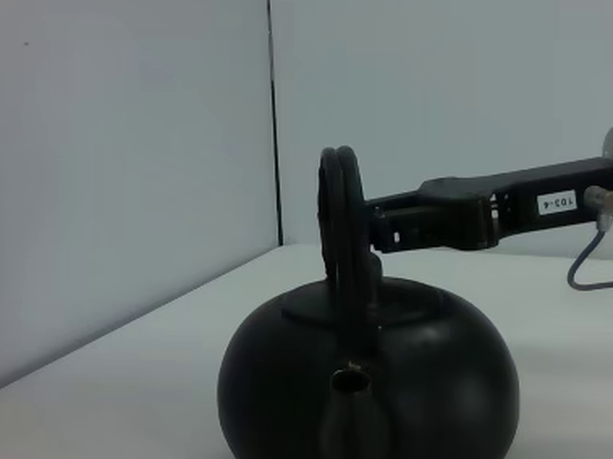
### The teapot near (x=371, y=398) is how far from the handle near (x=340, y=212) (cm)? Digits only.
7.7

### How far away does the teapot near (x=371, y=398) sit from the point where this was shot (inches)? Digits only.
15.8

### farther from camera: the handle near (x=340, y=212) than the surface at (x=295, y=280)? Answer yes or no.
no

